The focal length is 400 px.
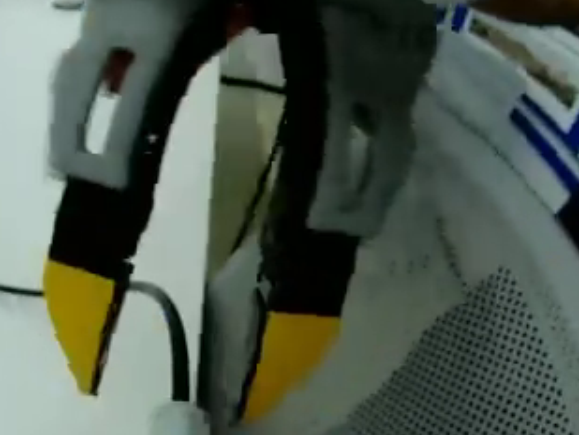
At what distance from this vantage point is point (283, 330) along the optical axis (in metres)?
0.103

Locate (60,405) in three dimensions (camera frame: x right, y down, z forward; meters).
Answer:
(-0.152, 0.129, 0.216)

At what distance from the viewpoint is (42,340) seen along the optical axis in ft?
0.802

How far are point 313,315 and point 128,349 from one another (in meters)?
0.217

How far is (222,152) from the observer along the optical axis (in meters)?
1.794

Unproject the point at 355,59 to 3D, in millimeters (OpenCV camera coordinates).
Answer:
(17, -36, 86)

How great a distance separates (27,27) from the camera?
0.701 meters

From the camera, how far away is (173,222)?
375mm

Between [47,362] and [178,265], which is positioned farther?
[178,265]

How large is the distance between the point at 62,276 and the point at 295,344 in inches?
2.56

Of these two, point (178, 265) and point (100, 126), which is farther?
point (100, 126)

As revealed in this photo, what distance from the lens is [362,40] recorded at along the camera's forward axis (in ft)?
0.278

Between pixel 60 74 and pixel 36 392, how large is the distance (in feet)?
0.795

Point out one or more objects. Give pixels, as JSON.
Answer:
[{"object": "black cable", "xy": [171, 327]}]

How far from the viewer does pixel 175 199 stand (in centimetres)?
39.9

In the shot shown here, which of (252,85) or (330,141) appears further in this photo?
(252,85)

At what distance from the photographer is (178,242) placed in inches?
14.11

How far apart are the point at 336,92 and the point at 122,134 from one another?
0.050 metres
